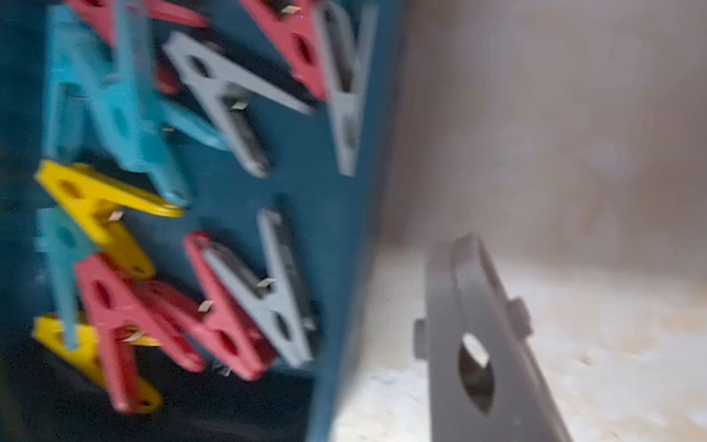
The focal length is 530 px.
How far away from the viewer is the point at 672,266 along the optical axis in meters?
0.173

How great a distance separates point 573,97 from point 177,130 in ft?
0.499

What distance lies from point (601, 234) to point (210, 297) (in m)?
0.148

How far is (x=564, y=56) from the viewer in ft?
0.604

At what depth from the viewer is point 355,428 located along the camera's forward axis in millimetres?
208

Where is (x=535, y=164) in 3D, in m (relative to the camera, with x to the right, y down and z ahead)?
(0.067, -0.019, 0.187)

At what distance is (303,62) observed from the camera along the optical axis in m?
0.201

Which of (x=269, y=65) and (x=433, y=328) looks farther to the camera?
(x=269, y=65)

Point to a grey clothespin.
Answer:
(477, 391)

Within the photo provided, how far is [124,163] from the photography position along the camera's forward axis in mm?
219

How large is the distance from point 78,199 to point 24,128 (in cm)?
3.7

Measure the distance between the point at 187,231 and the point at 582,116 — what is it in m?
0.158

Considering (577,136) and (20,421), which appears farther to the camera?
(20,421)

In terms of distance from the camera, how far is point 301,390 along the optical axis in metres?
0.212

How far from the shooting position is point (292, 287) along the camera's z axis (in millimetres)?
205

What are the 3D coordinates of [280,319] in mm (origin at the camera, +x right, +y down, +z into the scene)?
(-26, 36, 209)

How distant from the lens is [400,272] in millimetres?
202

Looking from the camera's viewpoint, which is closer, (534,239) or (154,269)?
(534,239)
